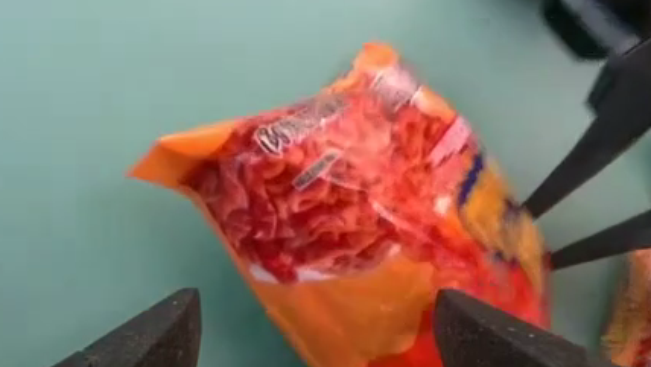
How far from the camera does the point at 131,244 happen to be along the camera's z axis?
4.89 inches

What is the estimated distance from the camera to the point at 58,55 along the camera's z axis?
0.139 meters

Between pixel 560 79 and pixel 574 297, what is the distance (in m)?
0.172

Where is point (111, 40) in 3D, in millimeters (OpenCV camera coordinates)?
(-68, -45, 153)

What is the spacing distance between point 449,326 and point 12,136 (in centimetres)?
11.5

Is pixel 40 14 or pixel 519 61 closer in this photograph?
pixel 40 14

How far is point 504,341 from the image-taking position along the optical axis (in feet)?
0.265

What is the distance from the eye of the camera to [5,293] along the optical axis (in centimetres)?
10.2

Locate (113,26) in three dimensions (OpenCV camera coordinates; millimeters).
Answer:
(-68, -50, 156)

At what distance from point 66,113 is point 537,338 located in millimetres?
126

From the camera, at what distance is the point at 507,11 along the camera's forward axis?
35.3 cm

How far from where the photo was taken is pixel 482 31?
1.033 feet

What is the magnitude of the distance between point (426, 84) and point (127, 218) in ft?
0.550

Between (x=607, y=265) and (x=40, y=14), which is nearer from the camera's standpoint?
(x=40, y=14)

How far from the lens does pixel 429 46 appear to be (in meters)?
0.268

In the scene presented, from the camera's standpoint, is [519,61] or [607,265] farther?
[519,61]

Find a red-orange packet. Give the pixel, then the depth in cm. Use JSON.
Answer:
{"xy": [362, 235], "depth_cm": 11.8}

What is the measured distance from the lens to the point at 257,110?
17.4 centimetres
